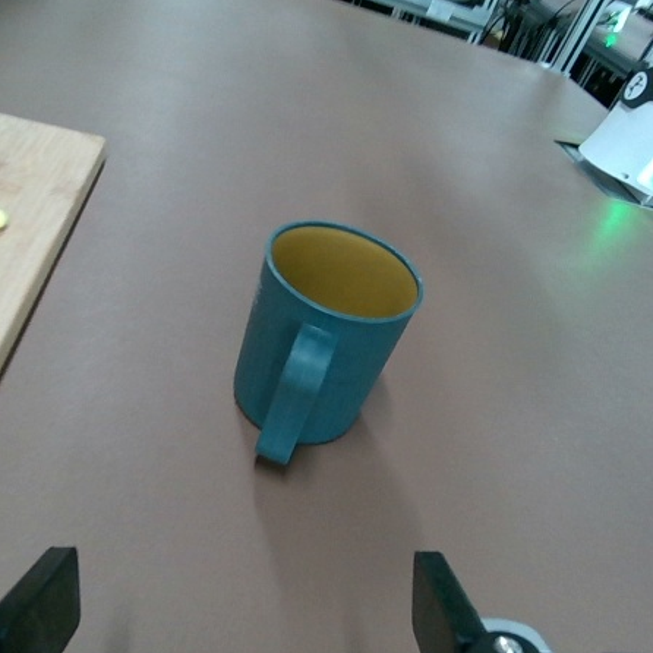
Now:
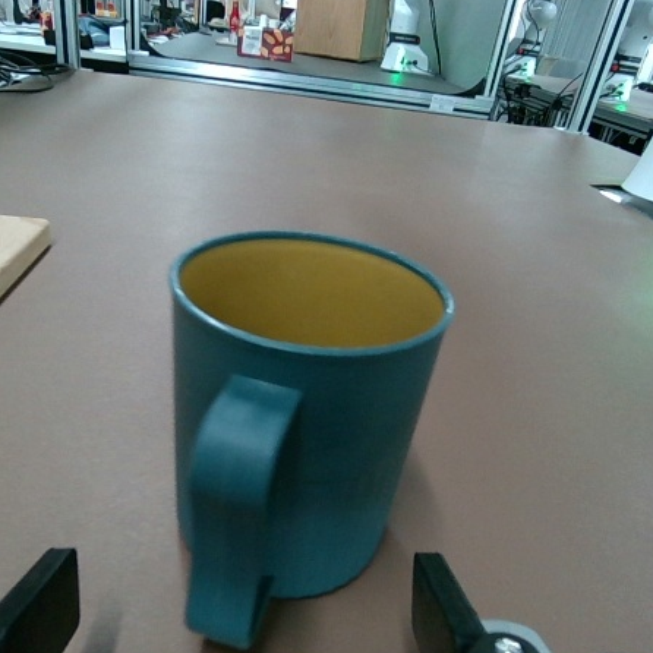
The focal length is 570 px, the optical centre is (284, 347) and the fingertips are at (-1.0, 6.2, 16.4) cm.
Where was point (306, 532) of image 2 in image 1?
[322, 409]
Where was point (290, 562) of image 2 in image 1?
[309, 424]
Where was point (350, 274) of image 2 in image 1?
[363, 256]
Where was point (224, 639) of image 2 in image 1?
[275, 457]
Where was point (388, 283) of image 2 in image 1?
[385, 267]
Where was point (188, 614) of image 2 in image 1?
[256, 444]
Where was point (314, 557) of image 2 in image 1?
[321, 423]
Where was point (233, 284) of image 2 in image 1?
[300, 260]
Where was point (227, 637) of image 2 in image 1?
[278, 456]
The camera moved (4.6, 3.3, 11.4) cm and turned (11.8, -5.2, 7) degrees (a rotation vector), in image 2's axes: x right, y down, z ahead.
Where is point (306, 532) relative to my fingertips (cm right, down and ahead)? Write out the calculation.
Match in image 1: (322, 409)
Lens distortion: small
With the camera's turn undone = (322, 409) rotated by (-11.8, 5.2, -7) degrees = (393, 525)
Parallax in x = 393 - 306 = 87 px
Pixels from centre = 393 - 284 = 109 px
Depth = (focal length · move right - pixels from centre · move ahead) / parallax = (570 · 4.6 - 109 · 11.4) / 87 = (2622 - 1242.6) / 87 = 1379.4 / 87 = 15.9 cm
Right of the camera = (x - centre x) · depth / focal length = (306 - 284) · 15.9 / 570 = 0.6 cm
Down from the camera = (y - centre y) · depth / focal length = (532 - 347) · 15.9 / 570 = 5.2 cm
Offset = (right, down, depth) - fingertips = (0.6, 5.2, 15.9) - (-1.0, 6.2, 16.4) = (1.6, -1.0, -0.5) cm
Would closing now pinch that exact spot? maybe
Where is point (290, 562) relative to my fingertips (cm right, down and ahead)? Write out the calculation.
Match in image 1: (309, 424)
Lens distortion: small
With the camera's turn undone = (309, 424) rotated by (-11.8, 5.2, -7) degrees = (381, 543)
Parallax in x = 381 - 290 = 91 px
Pixels from centre = 381 - 284 = 97 px
Depth = (focal length · move right - pixels from centre · move ahead) / parallax = (570 · 4.6 - 97 · 11.4) / 91 = (2622 - 1105.8) / 91 = 1516.2 / 91 = 16.7 cm
Right of the camera = (x - centre x) · depth / focal length = (290 - 284) · 16.7 / 570 = 0.2 cm
Down from the camera = (y - centre y) · depth / focal length = (562 - 347) · 16.7 / 570 = 6.3 cm
Offset = (right, down, depth) - fingertips = (0.2, 6.3, 16.7) - (-1.0, 6.2, 16.4) = (1.2, 0.1, 0.3) cm
Would closing now pinch that exact spot? yes
